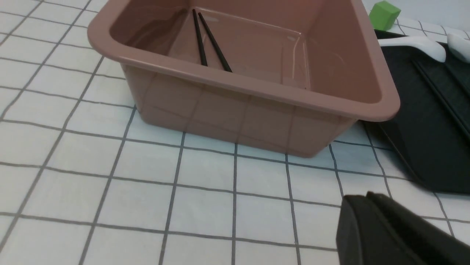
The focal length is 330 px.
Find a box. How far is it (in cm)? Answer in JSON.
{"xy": [242, 84], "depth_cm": 22.0}
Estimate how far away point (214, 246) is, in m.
0.231
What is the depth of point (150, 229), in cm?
23.0
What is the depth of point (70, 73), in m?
0.325
